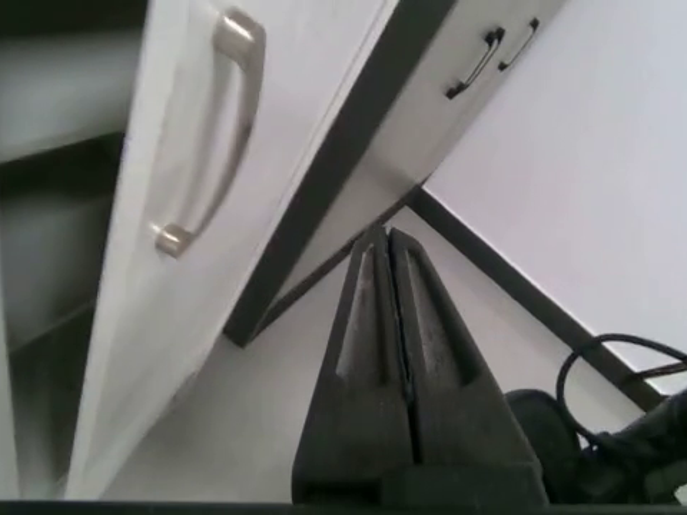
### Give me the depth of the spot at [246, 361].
86 cm

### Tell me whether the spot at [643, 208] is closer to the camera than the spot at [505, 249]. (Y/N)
Y

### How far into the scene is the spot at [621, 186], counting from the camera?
102 cm

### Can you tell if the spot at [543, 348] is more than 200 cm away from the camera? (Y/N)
N

